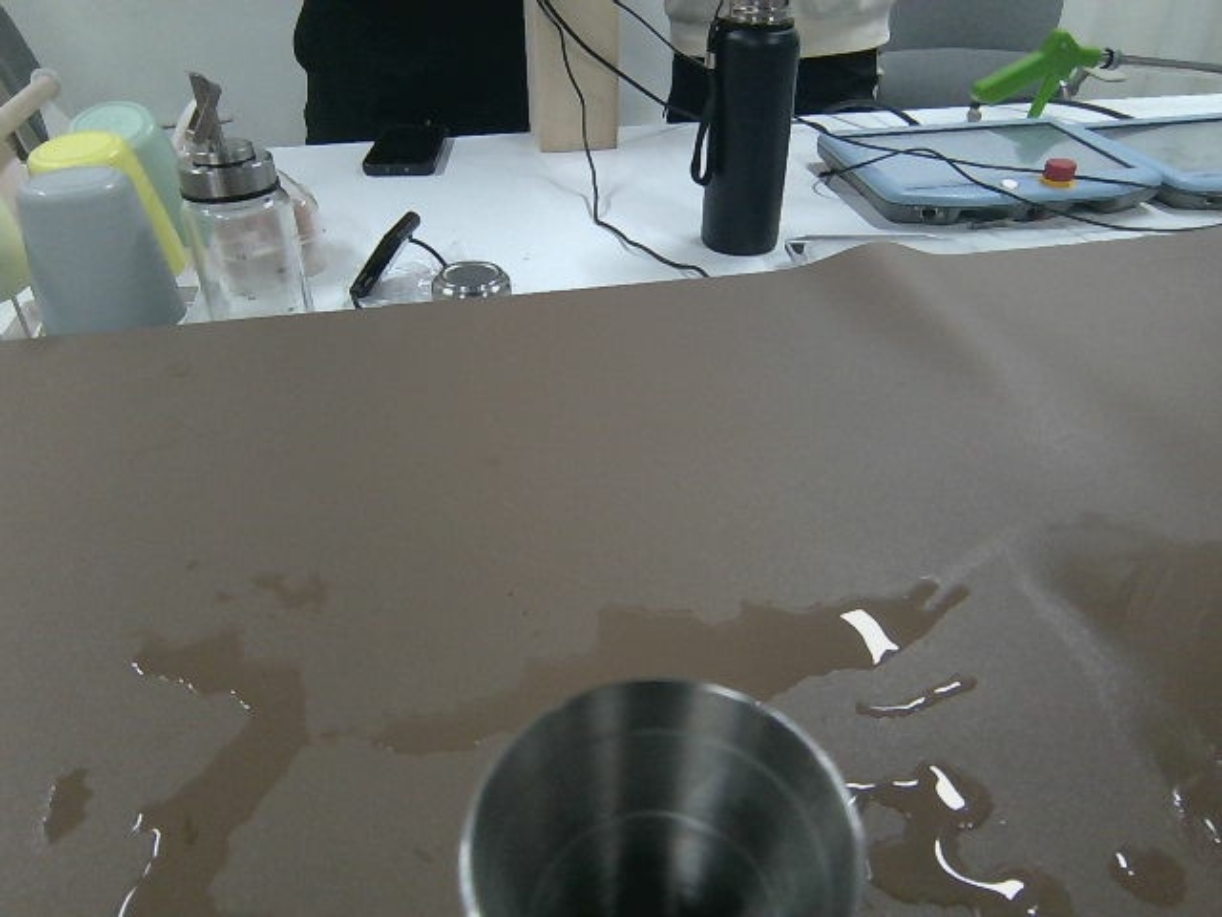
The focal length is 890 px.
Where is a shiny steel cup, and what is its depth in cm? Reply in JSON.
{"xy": [652, 797], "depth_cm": 19.9}
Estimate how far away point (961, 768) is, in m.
0.250
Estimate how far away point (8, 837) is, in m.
0.230
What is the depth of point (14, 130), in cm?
54.5
